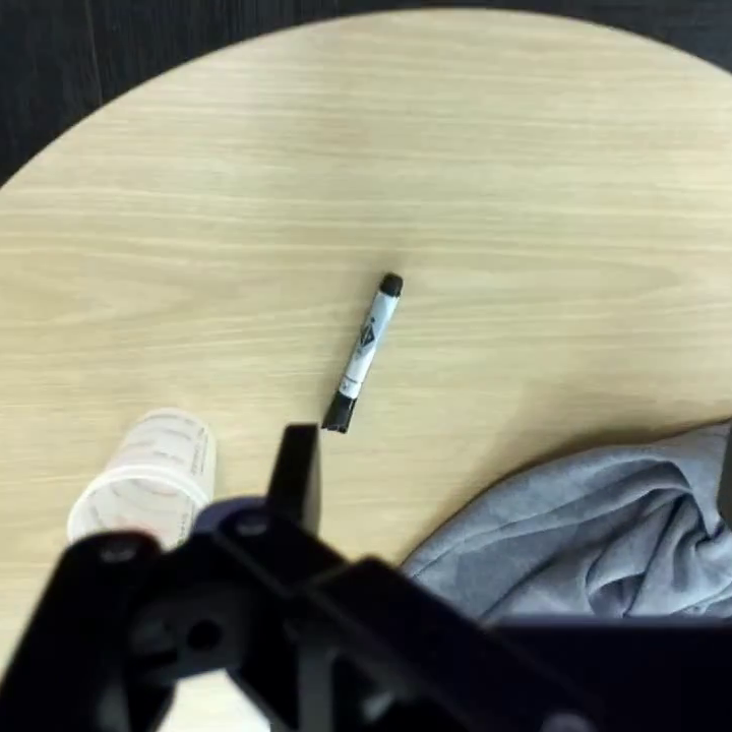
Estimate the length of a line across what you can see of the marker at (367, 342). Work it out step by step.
Physical size ≈ 12.8 cm
Opposite edges: (333, 430), (394, 274)
Size in the image = √((394 − 333)² + (430 − 274)²) = 168 px
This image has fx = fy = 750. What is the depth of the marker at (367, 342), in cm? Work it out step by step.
Distance from the camera = focal length × physical size ÷ size in the image = 750 × 12.8 ÷ 168 = 57.1 cm
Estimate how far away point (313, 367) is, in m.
0.564
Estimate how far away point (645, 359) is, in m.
0.581
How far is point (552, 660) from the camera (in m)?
0.088
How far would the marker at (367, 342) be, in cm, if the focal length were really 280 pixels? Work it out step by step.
Distance from the camera = focal length × physical size ÷ size in the image = 280 × 12.8 ÷ 168 = 21.3 cm
